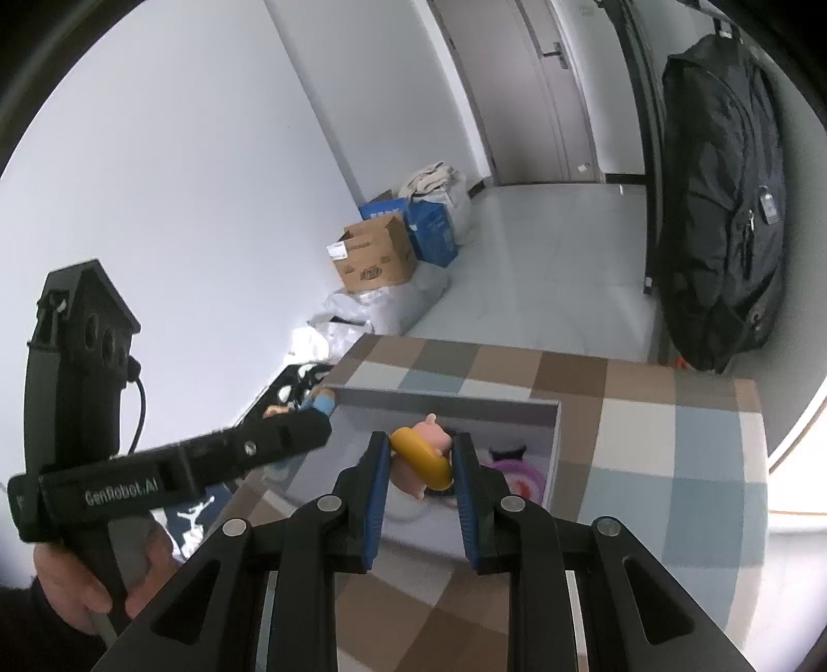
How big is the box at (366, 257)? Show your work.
True size ≈ 29.3 cm
Edge pixels: (336, 267), (410, 243)
Apparent size = sqrt((410 - 336)^2 + (267 - 243)^2) = 78 px
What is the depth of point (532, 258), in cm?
126.7
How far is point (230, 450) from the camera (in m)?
0.098
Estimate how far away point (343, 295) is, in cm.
118.6
